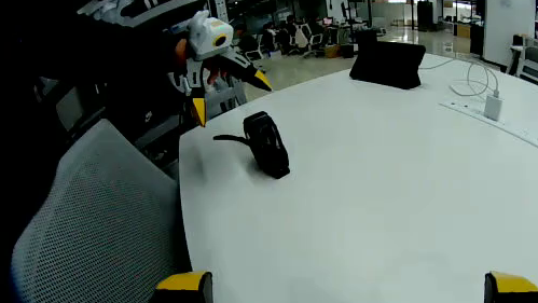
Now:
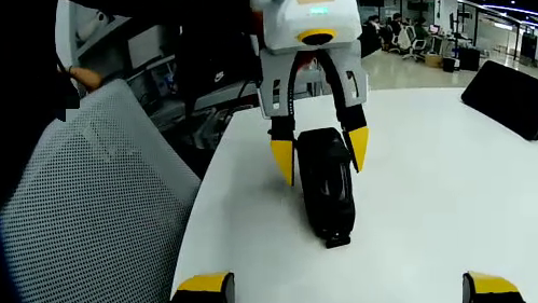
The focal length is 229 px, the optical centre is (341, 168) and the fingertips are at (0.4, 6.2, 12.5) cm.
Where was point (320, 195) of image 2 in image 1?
[265, 145]
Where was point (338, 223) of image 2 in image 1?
[280, 163]
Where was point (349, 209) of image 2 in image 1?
[284, 153]
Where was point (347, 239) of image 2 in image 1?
[288, 170]
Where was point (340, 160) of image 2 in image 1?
[271, 125]
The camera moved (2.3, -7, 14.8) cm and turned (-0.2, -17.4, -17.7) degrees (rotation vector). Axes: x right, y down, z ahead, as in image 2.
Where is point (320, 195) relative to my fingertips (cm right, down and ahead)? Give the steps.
In image 1: (265, 145)
Lens distortion: small
With the camera's turn undone = (265, 145) rotated by (0.2, 17.4, 17.7) degrees = (346, 135)
Shift in y = 135 - 195 = -60 px
Pixels from centre = 135 - 168 = -33 px
Depth = (focal length * move down - pixels from centre * move ahead) / shift = (229 * (-7) - (-33) * 14.8) / (-60) = (-1603 - (-488.4)) / (-60) = -1114.6 / (-60) = 18.6 cm
Right of the camera = (x - centre x) * depth / focal length = (320 - 341) * 18.6 / 229 = -1.7 cm
Down from the camera = (y - centre y) * depth / focal length = (195 - 168) * 18.6 / 229 = 2.2 cm
From the fingertips = (right, down, depth) - fingertips = (-1.7, 2.2, 18.6) - (0.4, 6.2, 12.5) = (-2.1, -4.0, 6.1) cm
If I closed now, would that point be between the fingertips? no
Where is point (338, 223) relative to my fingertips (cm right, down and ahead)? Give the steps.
In image 1: (280, 163)
Lens distortion: small
With the camera's turn undone = (280, 163) rotated by (0.2, 17.4, 17.7) degrees = (354, 155)
Shift in y = 155 - 223 = -68 px
Pixels from centre = 155 - 168 = -13 px
Depth = (focal length * move down - pixels from centre * move ahead) / shift = (229 * (-7) - (-13) * 14.8) / (-68) = (-1603 - (-192.4)) / (-68) = -1410.6 / (-68) = 20.7 cm
Right of the camera = (x - centre x) * depth / focal length = (338 - 341) * 20.7 / 229 = -0.3 cm
Down from the camera = (y - centre y) * depth / focal length = (223 - 168) * 20.7 / 229 = 5.0 cm
From the fingertips = (right, down, depth) - fingertips = (-0.3, 5.0, 20.7) - (0.4, 6.2, 12.5) = (-0.7, -1.2, 8.2) cm
If I closed now, would that point be between the fingertips? no
